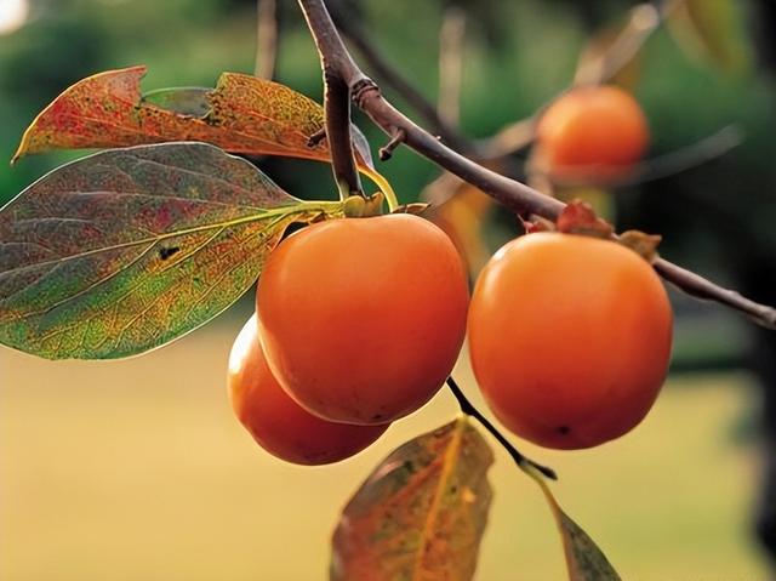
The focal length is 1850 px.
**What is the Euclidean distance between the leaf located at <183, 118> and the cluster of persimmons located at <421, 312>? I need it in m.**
0.120m

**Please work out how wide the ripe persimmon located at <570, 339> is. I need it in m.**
0.068m

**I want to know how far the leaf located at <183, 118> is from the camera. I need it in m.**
0.655m

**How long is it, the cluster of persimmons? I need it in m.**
0.142m

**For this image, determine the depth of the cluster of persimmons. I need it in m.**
0.603m

